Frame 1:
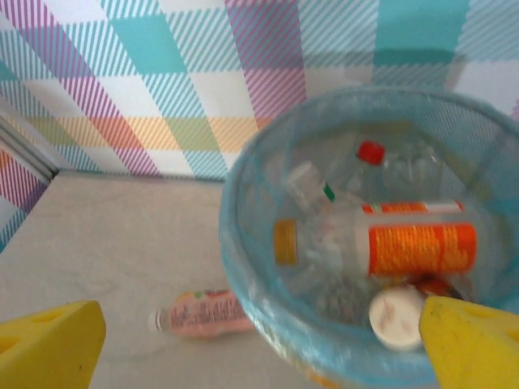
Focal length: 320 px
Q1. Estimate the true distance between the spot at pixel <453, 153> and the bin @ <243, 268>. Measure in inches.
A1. Close to 10.2 inches.

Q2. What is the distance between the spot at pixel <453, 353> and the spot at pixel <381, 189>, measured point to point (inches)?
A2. Somewhere around 12.1 inches.

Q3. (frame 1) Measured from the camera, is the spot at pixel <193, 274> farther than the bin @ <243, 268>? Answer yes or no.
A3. Yes.

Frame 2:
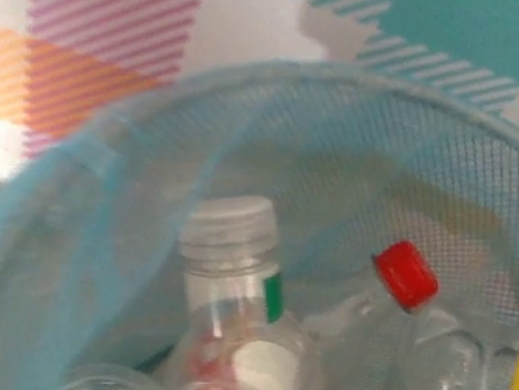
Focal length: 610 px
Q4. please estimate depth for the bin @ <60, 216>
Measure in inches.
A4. Somewhere near 6.4 inches.

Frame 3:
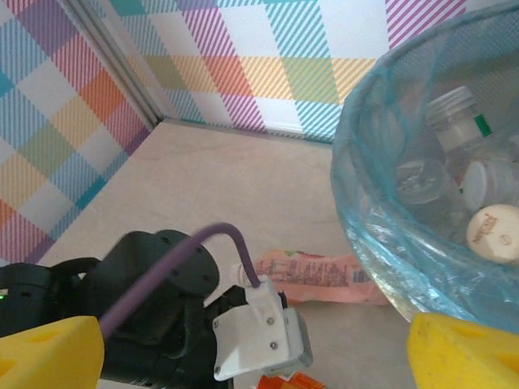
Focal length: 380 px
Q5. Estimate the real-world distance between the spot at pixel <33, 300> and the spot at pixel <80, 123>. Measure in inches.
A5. Roughly 26.4 inches in a straight line.

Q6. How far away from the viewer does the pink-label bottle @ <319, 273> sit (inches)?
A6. 18.3 inches, roughly.

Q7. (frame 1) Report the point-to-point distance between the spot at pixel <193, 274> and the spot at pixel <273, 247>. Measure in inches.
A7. Looks like 12.9 inches.

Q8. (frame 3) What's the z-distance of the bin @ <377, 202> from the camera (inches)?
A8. Depth: 9.2 inches.

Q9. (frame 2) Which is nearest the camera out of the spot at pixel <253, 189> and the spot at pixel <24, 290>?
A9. The spot at pixel <24, 290> is closest.

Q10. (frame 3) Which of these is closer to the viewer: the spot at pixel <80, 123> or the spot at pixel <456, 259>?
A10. Closer: the spot at pixel <456, 259>

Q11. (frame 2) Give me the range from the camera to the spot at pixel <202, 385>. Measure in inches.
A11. The camera is 9.1 inches from the spot at pixel <202, 385>.

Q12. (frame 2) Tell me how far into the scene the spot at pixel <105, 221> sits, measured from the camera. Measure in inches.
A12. The spot at pixel <105, 221> sits about 6.9 inches away.

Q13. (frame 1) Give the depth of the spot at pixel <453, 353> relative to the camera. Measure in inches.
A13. Estimated at 3.1 inches.

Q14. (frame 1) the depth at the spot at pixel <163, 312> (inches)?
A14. I'd say 19.3 inches.

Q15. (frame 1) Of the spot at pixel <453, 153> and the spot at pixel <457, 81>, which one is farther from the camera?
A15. The spot at pixel <457, 81> is deeper.

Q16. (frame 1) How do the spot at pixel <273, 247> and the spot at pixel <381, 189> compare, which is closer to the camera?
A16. The closer one is the spot at pixel <273, 247>.

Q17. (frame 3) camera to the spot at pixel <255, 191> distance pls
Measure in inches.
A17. Around 26.2 inches.

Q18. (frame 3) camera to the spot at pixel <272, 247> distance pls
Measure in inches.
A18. Depth: 22.9 inches.

